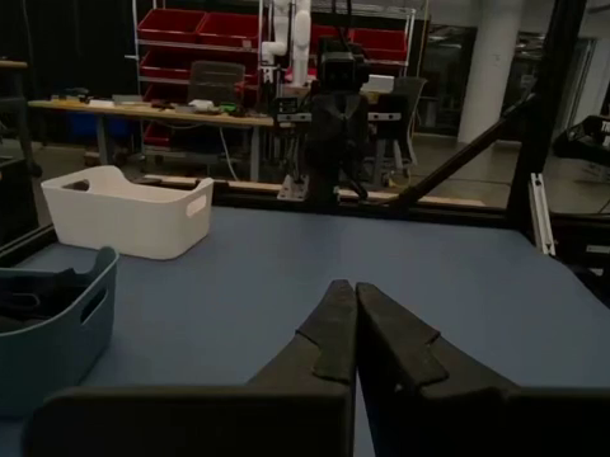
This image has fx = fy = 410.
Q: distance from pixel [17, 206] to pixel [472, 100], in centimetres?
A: Around 402.0 centimetres
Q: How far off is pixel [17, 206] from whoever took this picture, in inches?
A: Around 88.4 inches
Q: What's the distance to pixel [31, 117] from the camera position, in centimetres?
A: Around 387.0 centimetres
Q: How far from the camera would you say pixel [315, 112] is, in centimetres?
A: Around 54.9 centimetres
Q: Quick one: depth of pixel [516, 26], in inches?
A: Around 155.4 inches
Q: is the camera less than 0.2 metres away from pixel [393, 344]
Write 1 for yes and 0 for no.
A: 1
